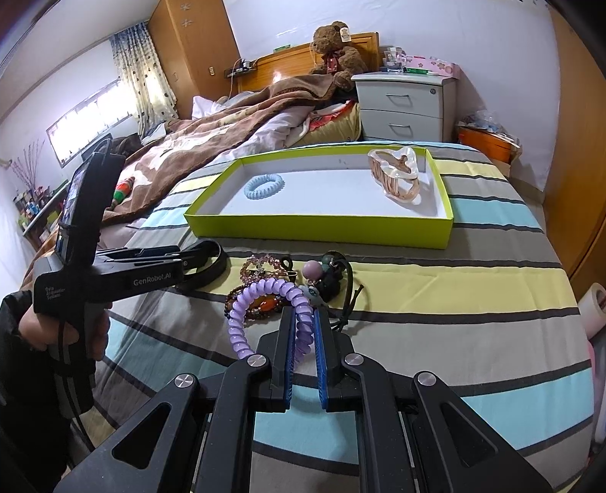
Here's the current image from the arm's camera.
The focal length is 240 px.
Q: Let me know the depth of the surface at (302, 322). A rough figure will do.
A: 12 centimetres.
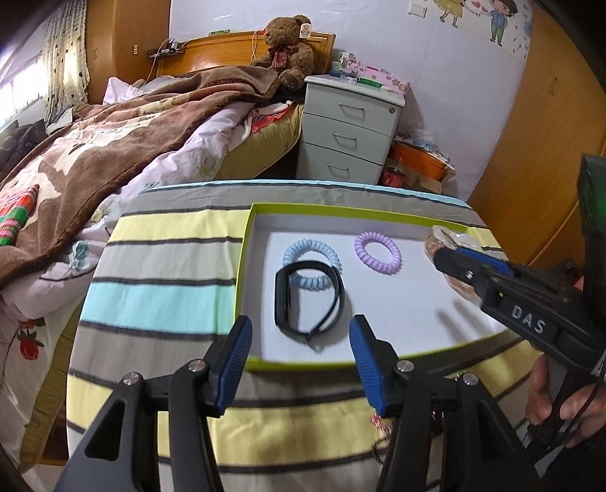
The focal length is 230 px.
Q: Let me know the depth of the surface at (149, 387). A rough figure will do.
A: 6 centimetres.
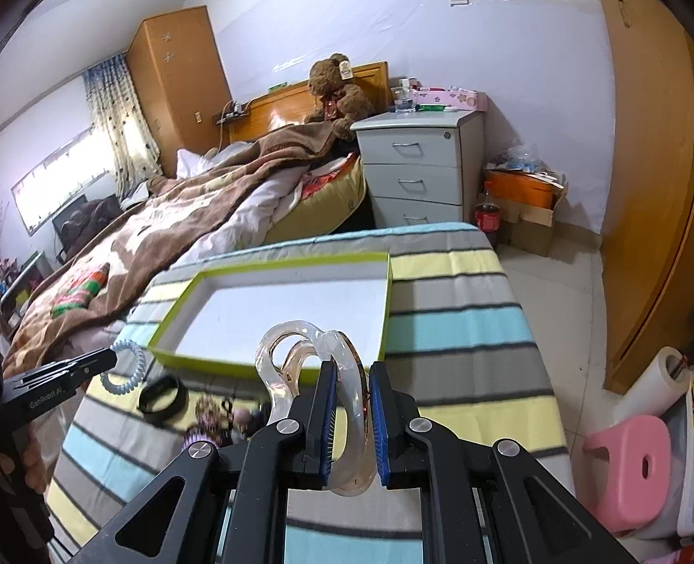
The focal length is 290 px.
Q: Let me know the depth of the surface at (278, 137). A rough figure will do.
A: 111 centimetres.
